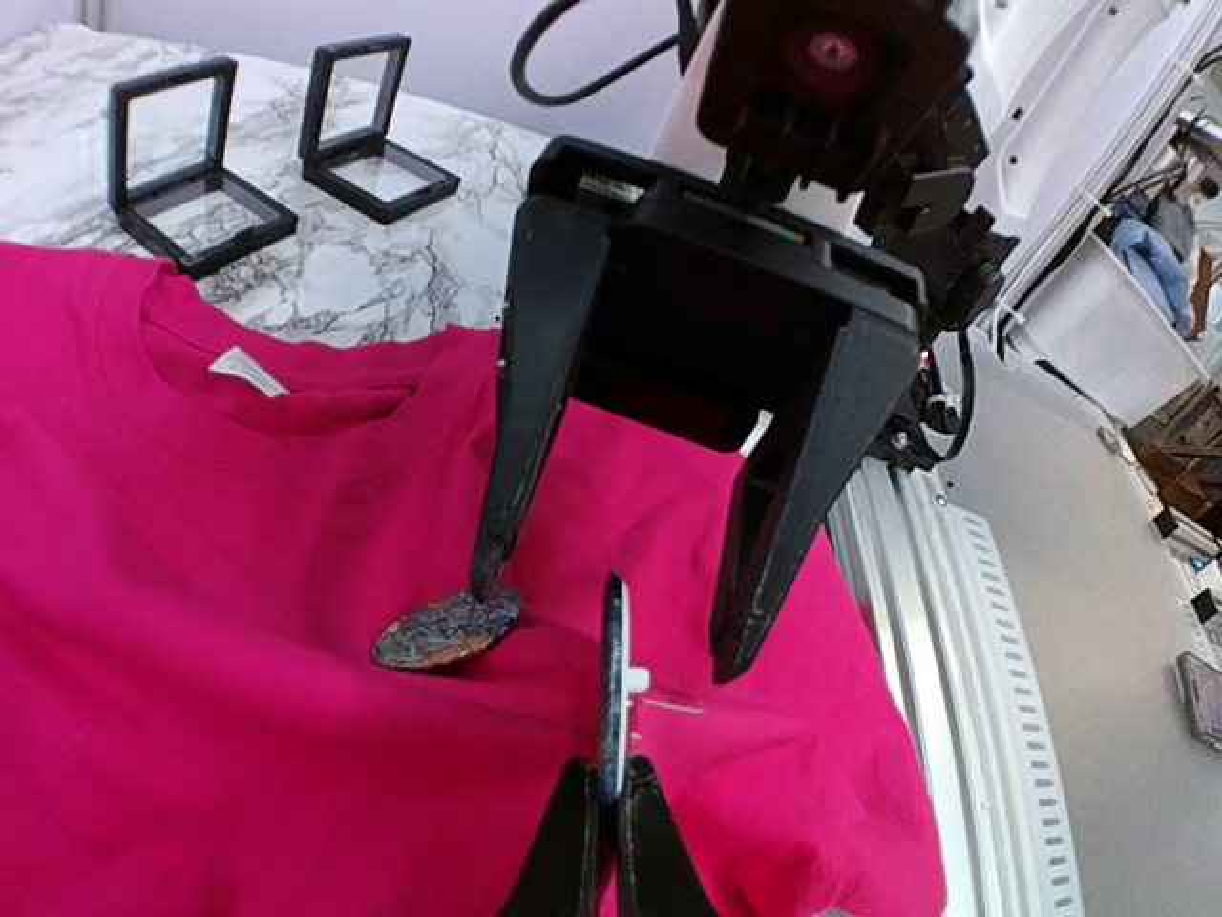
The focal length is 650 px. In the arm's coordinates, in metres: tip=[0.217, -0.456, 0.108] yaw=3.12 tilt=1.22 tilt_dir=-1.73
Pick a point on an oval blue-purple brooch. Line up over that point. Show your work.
Oval blue-purple brooch: pixel (455, 629)
Going straight down, the gripper lands at: (491, 851)
Error right in the image ~ -0.020 m
Error up in the image ~ 0.053 m
Image right, in the arm's axes = (cos(yaw), sin(yaw)) = (cos(3.12), sin(3.12)) = (-1.000, 0.022)
Image up, in the arm's axes = (-sin(yaw), cos(yaw)) = (-0.022, -1.000)
Move = error right * image right + error up * image up = -0.020 * (-1.000, 0.022) + 0.053 * (-0.022, -1.000) = (0.019, -0.053) m
Target = tip + move = (0.217, -0.456) + (0.019, -0.053) = (0.236, -0.509) m
Distance to move = sqrt(0.019**2 + (-0.053)**2) = 0.056 m
Lined up before moving (within 0.02 m)? 0.056 >= 0.02, so no
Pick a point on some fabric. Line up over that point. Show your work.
Fabric: pixel (214, 543)
Going straight down, the gripper lands at: (491, 851)
Error right in the image ~ -0.098 m
Error up in the image ~ 0.074 m
Image right, in the arm's axes = (cos(yaw), sin(yaw)) = (cos(3.12), sin(3.12)) = (-1.000, 0.022)
Image up, in the arm's axes = (-sin(yaw), cos(yaw)) = (-0.022, -1.000)
Move = error right * image right + error up * image up = -0.098 * (-1.000, 0.022) + 0.074 * (-0.022, -1.000) = (0.096, -0.076) m
Target = tip + move = (0.217, -0.456) + (0.096, -0.076) = (0.313, -0.532) m
Distance to move = sqrt(0.096**2 + (-0.076)**2) = 0.122 m
Lined up before moving (within 0.02 m)? 0.122 >= 0.02, so no
